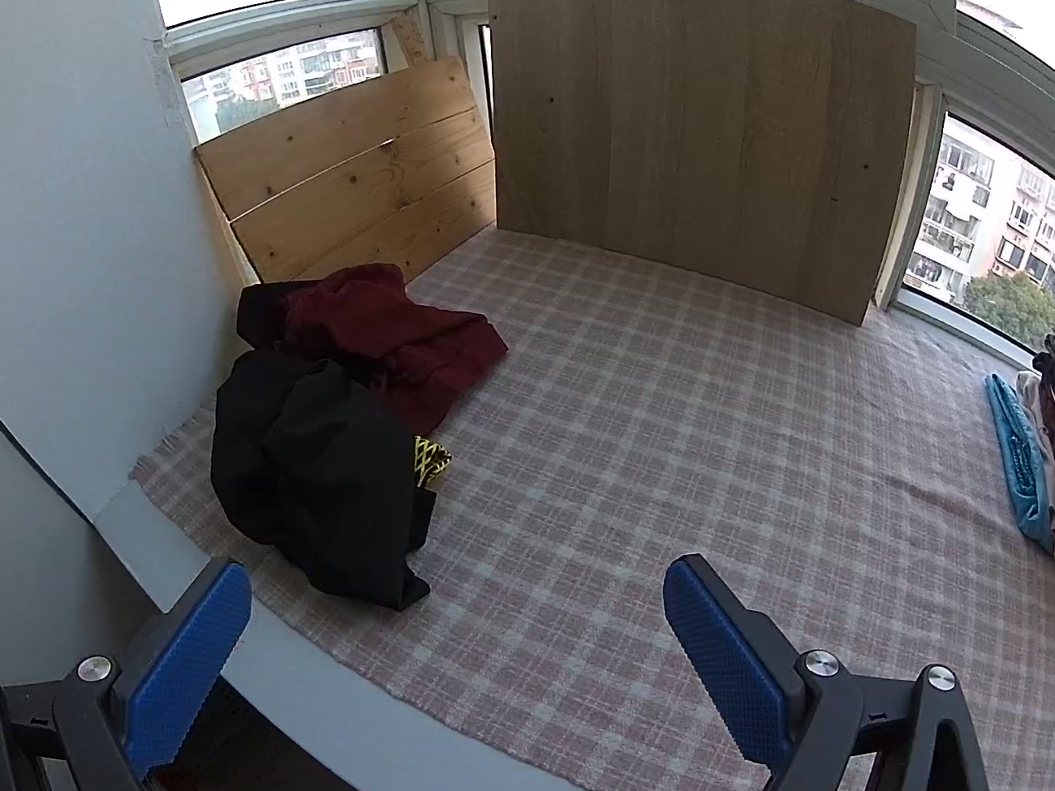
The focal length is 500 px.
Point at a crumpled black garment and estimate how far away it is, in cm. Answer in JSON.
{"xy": [320, 478], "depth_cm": 34.1}
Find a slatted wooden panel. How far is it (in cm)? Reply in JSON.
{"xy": [350, 179], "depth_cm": 55.1}
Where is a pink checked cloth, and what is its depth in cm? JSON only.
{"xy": [669, 447], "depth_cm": 41.0}
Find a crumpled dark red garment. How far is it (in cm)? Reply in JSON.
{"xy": [401, 341], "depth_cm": 48.5}
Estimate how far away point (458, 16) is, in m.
0.59
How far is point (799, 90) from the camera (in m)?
0.38
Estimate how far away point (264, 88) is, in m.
0.50
